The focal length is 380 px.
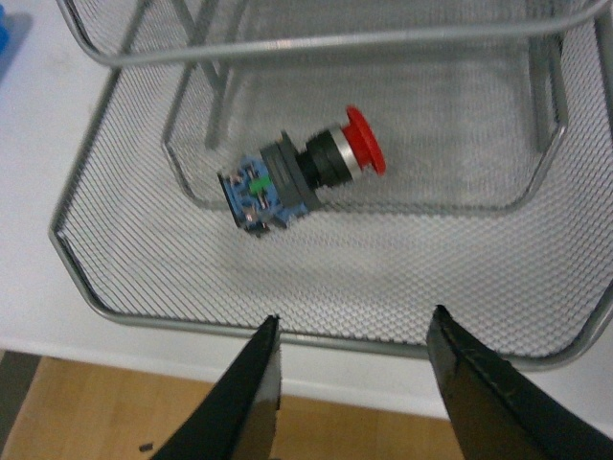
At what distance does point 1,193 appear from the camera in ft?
1.338

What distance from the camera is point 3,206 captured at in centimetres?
39.9

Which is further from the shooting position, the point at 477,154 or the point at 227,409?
the point at 477,154

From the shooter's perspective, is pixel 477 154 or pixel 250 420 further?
pixel 477 154

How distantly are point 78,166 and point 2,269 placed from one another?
0.245 m

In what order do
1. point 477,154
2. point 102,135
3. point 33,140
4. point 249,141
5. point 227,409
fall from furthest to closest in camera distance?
point 33,140 → point 249,141 → point 477,154 → point 102,135 → point 227,409

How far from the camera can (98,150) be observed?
227mm

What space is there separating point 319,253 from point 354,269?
30mm

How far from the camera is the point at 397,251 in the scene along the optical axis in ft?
0.900

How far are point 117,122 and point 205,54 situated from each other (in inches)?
3.80

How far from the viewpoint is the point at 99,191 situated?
240 millimetres

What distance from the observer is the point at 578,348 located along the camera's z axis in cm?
14.1

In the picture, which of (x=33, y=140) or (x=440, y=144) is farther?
(x=33, y=140)

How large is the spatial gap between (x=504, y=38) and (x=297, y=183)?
10.5cm

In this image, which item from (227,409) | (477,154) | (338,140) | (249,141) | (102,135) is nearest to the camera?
(227,409)

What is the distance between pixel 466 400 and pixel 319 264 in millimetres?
208

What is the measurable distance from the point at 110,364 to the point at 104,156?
16.9 cm

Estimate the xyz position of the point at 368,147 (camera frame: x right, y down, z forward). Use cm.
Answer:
(3.0, -4.3, 18.5)

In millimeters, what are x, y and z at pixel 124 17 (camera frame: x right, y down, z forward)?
(-107, -128, 222)

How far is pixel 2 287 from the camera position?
360 millimetres

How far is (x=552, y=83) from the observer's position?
0.223 m

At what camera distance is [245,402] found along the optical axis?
0.071 metres

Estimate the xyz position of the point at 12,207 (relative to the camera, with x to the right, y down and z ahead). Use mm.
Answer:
(-307, -28, 395)
